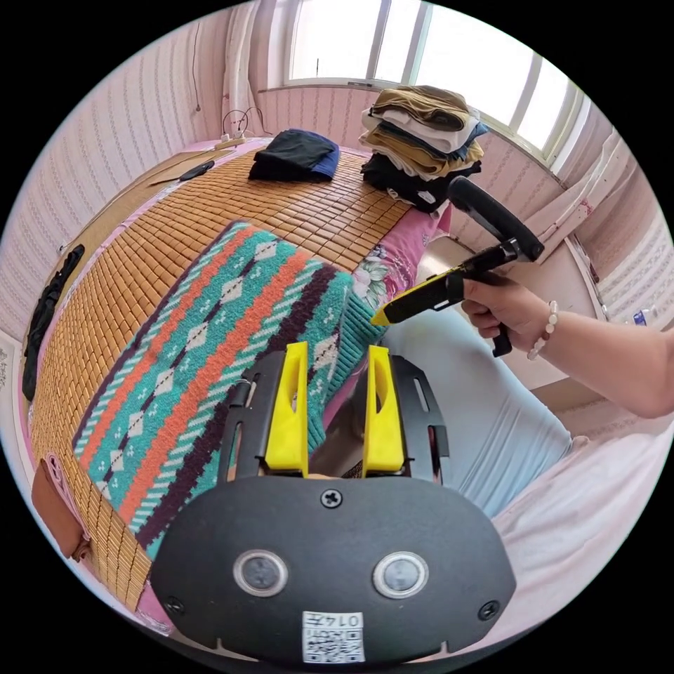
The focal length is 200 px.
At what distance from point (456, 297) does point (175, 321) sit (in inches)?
14.02

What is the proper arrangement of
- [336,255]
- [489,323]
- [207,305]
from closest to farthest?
[489,323] → [207,305] → [336,255]

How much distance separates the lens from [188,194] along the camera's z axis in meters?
0.437

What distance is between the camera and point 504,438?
17.1cm

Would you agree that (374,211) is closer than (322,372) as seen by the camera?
No

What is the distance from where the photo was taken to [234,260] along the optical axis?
0.255m

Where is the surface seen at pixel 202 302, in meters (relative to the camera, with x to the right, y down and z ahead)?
(-0.195, -0.060, 0.240)

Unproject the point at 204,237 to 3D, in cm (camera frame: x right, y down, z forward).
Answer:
(-31.4, -25.0, 35.8)

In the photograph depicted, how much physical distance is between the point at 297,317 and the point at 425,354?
0.179 meters

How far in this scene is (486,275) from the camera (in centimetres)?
15.2

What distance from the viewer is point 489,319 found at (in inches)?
6.83

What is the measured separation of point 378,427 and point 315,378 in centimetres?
18.1

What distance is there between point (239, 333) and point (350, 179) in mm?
604

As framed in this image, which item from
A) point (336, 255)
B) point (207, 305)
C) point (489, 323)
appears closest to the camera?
point (489, 323)

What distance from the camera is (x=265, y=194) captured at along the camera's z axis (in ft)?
1.438

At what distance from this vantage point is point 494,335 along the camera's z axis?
180mm

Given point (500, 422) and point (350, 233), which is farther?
point (350, 233)

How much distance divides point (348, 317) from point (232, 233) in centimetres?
23.4

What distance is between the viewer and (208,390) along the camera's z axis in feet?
0.711

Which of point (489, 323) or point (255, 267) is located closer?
point (489, 323)

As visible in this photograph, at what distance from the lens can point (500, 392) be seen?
0.206 metres

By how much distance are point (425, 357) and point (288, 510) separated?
246 millimetres

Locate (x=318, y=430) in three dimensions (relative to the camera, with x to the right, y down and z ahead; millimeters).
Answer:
(-26, 107, 236)
